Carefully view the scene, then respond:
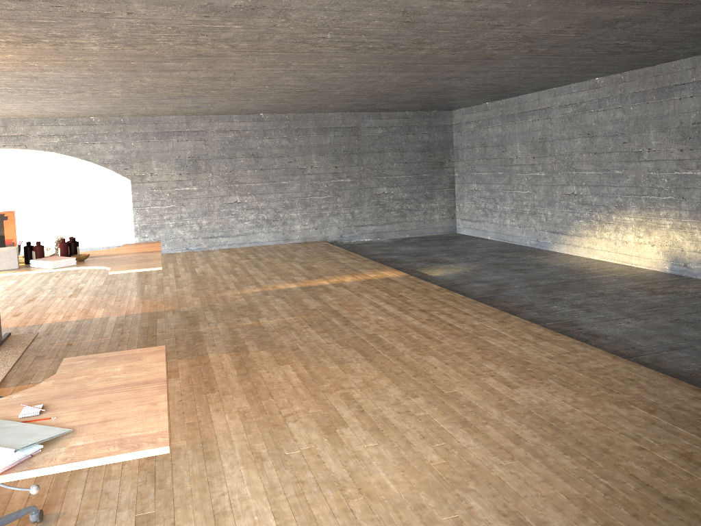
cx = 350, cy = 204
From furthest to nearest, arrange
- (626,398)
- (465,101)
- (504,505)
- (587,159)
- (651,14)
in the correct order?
1. (465,101)
2. (587,159)
3. (651,14)
4. (626,398)
5. (504,505)

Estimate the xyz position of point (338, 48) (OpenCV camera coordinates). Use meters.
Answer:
(-0.11, -1.43, 5.57)

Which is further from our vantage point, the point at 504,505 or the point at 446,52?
the point at 446,52

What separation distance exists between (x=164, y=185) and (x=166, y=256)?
133cm

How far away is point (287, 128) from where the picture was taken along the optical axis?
11712 mm

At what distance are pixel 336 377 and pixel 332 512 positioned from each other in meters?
1.62

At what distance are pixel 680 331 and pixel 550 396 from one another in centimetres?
217

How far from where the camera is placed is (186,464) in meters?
2.98

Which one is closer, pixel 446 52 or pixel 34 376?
pixel 34 376

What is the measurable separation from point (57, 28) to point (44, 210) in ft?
24.2

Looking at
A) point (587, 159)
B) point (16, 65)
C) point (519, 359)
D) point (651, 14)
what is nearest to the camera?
point (519, 359)

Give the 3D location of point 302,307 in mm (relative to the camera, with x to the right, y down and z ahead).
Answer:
(-493, 1067, 6266)

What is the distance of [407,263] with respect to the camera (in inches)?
364

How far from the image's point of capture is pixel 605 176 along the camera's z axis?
336 inches

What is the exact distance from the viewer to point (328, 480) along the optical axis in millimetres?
2761

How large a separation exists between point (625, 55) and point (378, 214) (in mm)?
6446

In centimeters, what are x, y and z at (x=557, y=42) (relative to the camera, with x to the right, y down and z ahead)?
(196, -154, 573)

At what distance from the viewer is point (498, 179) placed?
36.8 feet

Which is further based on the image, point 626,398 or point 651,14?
point 651,14

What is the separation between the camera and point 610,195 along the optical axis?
27.7ft

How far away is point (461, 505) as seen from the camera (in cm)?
251

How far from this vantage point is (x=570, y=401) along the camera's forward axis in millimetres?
3533

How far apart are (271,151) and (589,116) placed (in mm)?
5768
